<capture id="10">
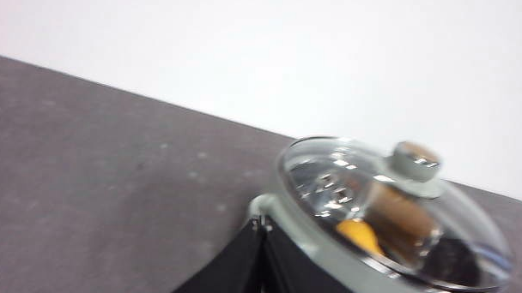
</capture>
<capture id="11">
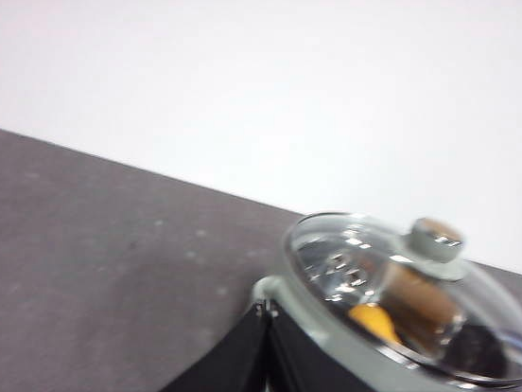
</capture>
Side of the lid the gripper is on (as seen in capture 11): left
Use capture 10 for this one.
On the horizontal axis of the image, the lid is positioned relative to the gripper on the right.
